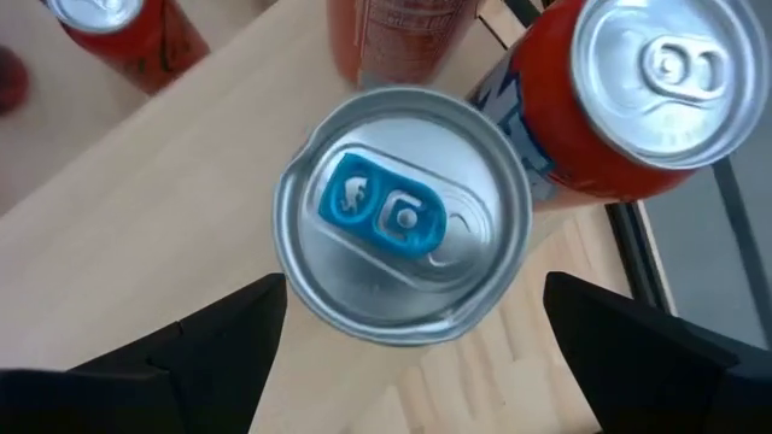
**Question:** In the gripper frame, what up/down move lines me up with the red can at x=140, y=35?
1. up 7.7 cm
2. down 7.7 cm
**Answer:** 1

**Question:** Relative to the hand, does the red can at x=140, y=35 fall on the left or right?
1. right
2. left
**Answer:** 2

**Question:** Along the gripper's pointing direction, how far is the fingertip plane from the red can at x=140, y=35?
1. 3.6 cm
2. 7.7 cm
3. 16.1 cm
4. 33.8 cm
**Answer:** 3

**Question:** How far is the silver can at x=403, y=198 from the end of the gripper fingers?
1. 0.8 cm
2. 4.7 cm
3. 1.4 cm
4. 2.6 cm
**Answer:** 4

